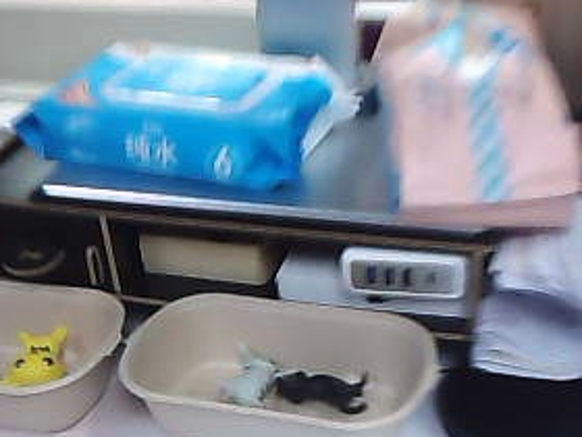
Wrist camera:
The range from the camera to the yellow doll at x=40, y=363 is 0.622 meters.
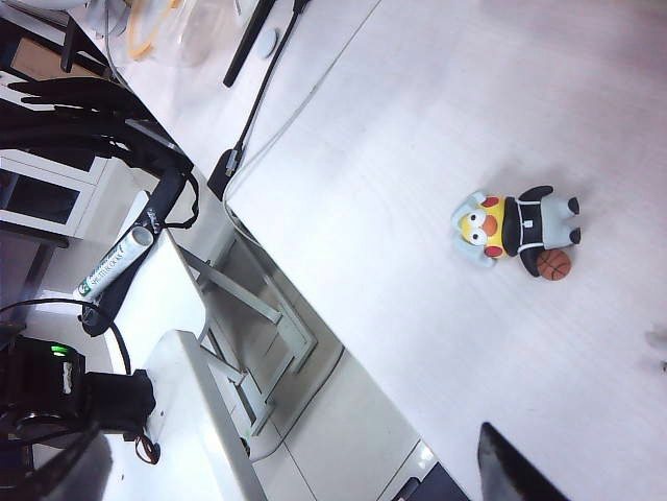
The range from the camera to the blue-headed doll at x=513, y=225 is 0.237 meters.
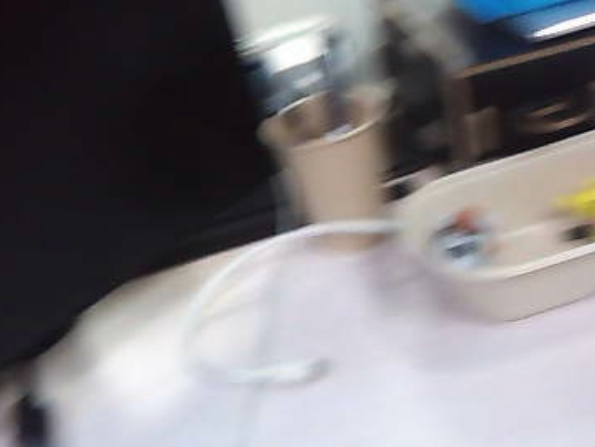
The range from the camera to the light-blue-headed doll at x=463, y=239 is 0.423 meters.
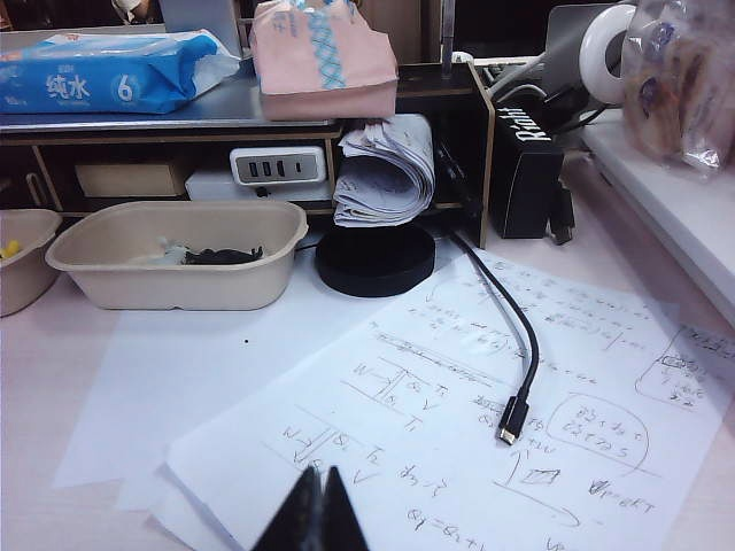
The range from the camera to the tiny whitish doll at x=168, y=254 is 0.458 meters.
